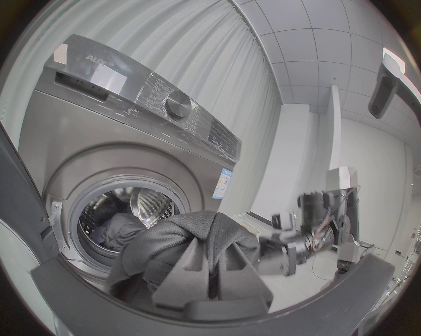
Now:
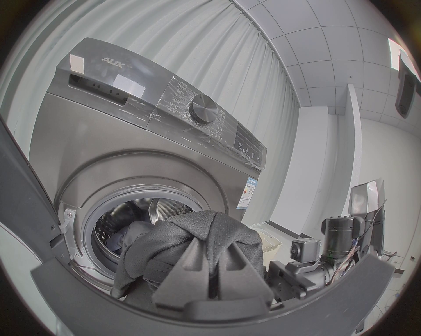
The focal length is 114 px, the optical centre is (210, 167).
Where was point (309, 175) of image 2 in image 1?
[288, 169]
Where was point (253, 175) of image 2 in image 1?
[228, 167]
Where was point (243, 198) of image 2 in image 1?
[218, 188]
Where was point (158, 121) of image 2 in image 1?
[136, 117]
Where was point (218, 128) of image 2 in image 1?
[193, 122]
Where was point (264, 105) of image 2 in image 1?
[246, 100]
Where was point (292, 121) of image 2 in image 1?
[273, 117]
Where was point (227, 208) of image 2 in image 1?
[203, 197]
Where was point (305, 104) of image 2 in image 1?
[287, 101]
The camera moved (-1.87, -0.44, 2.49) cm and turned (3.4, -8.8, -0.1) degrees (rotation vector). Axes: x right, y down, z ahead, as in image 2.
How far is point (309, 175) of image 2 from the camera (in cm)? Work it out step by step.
Same point in image 1: (288, 169)
Lens distortion: too large to triangulate
Estimated depth ≈ 177.0 cm
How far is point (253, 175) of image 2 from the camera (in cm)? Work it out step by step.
Same point in image 1: (228, 167)
Lens distortion: small
Without the rotation = (228, 167) rotated by (-3.4, 8.8, 0.1) degrees = (247, 174)
Parallax in x = 247 − 253 = -6 px, too small to triangulate
Estimated depth ≈ 37.3 cm
